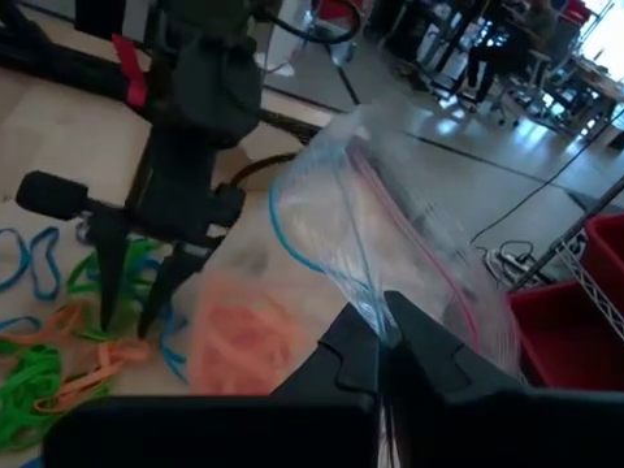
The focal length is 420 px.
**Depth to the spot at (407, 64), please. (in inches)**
From the viewpoint of this photo, the spot at (407, 64) is 171.1 in away.

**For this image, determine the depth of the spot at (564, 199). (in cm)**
The estimated depth of the spot at (564, 199) from the camera is 355.9 cm.

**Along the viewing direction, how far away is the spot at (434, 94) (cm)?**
The camera sees the spot at (434, 94) at a depth of 419.5 cm.

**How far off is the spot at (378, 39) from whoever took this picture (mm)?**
Along the camera's viewing axis, the spot at (378, 39) is 4623 mm out.

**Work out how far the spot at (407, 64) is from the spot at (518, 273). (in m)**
A string stretched from the spot at (407, 64) to the spot at (518, 273) would measure 2.937 m.

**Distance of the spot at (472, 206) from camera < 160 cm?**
No.

